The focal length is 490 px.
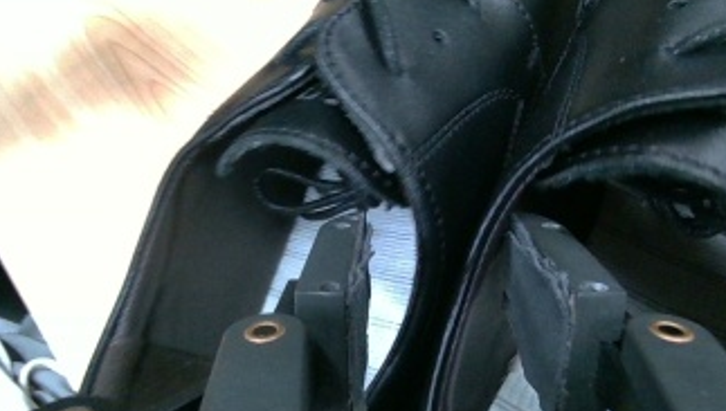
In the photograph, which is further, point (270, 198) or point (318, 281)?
point (270, 198)

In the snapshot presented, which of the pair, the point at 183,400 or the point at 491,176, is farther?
the point at 491,176

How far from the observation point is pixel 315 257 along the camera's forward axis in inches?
3.30

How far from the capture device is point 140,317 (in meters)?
0.135

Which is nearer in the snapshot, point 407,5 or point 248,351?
point 248,351

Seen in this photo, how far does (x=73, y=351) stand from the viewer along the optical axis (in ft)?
0.791

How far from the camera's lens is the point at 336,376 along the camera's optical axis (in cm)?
7.5

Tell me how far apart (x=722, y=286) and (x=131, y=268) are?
0.178 m

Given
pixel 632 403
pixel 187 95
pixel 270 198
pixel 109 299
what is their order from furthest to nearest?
pixel 187 95, pixel 109 299, pixel 270 198, pixel 632 403

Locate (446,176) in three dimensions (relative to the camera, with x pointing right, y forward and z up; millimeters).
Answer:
(16, 92, 5)

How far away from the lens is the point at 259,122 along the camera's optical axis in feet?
0.392

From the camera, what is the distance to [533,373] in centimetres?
8.3

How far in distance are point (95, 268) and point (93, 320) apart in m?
0.026

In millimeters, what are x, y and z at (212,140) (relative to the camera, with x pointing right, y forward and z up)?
(-38, 128, 16)

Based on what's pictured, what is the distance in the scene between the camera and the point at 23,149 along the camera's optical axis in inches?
12.00

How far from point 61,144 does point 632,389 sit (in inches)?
12.47

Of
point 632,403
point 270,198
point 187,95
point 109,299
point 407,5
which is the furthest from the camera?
point 187,95

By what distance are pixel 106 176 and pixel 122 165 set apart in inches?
0.42

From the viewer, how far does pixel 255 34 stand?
0.872 ft

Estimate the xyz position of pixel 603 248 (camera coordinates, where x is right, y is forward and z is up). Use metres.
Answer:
(0.084, 0.164, -0.015)

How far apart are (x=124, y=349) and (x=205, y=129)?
0.058m

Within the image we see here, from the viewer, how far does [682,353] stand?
6.0cm

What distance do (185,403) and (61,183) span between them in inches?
10.26
